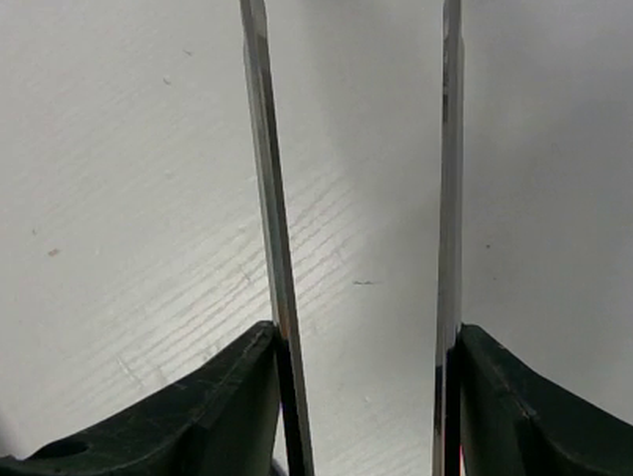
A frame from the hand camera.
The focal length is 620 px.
Question: Along the viewing direction, how far away is pixel (550, 366)? Answer in mm. Use a full sentence.
Answer: The distance between the lens and pixel (550, 366) is 219 millimetres.

Question: Along the viewing direction, how far away is pixel (165, 13)? Answer in mm. Use a full sentence.
Answer: The distance between the lens and pixel (165, 13) is 232 millimetres.

Question: Along the viewing direction, how far away is pixel (420, 22)? Answer in mm. Use a full sentence.
Answer: The distance between the lens and pixel (420, 22) is 218 millimetres.

Question: Along the viewing direction, how far away is pixel (118, 283)? Answer in mm. Use a full sentence.
Answer: The distance between the lens and pixel (118, 283) is 244 millimetres.

Question: Along the viewing direction, how far away is pixel (358, 47)? Answer in mm. Use a full sentence.
Answer: The distance between the lens and pixel (358, 47) is 222 millimetres.

Question: Along the viewing direction, how far away is pixel (421, 212)? Answer in mm. Use a full sentence.
Answer: The distance between the lens and pixel (421, 212) is 222 millimetres.

Question: what is distance between pixel (118, 283) and pixel (358, 47)
Answer in mm. Use a full sentence.
Answer: Pixel (118, 283) and pixel (358, 47) sit about 127 millimetres from each other.

Question: How far is pixel (148, 10) from where the picture was taken? Answer in mm. Use a full sentence.
Answer: Measured from the camera, pixel (148, 10) is 233 millimetres away.

